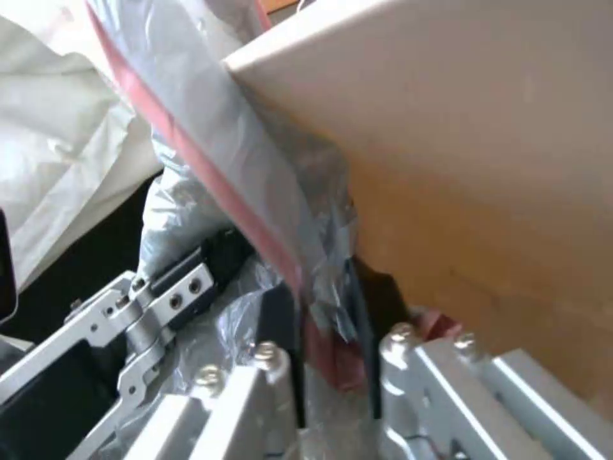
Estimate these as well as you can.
**Question:** Which sits further from the lens, point <87, 225> or point <48, 74>?
**Answer:** Point <87, 225>.

**Question:** camera to point <63, 259> distance pls
A rough figure will do.
**Answer:** 17 inches.

**Question:** Is point <96, 129> at less than 9.9 inches from the camera? True or false?
**Answer:** False.

**Question:** Distance from point <48, 74> to point <96, 129>? A rough figure will do.
**Answer:** 3 inches.

